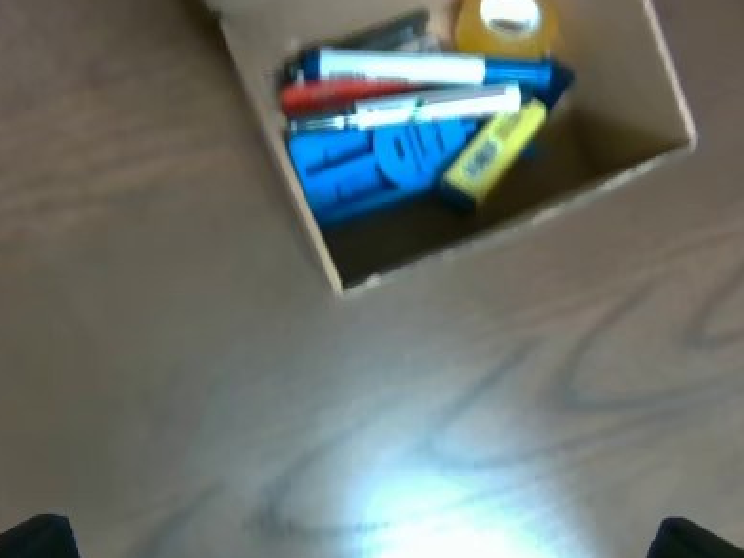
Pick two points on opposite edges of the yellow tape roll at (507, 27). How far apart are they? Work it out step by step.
True span ~ 5.9 cm
Edges: (457, 22), (556, 22)
Span in the image = 556 - 457 = 99 px
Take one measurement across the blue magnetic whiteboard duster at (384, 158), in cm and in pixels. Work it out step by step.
True span ~ 4.3 cm
Edges: (382, 128), (389, 204)
Span in the image = sqrt((389 - 382)**2 + (204 - 128)**2) = 76 px
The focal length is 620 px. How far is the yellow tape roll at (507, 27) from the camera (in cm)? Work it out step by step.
Distance = focal length * true span / span in the image = 620 * 5.9 / 99 = 36.9 cm
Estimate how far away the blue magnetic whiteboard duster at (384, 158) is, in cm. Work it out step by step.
Distance = focal length * true span / span in the image = 620 * 4.3 / 76 = 35.1 cm
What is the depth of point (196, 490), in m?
0.388
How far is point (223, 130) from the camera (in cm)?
37.3
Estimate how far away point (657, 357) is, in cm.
40.8
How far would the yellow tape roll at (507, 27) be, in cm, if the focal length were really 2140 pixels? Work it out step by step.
Distance = focal length * true span / span in the image = 2140 * 5.9 / 99 = 127.5 cm
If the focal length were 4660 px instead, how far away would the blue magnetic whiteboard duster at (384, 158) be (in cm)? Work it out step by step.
Distance = focal length * true span / span in the image = 4660 * 4.3 / 76 = 263.7 cm
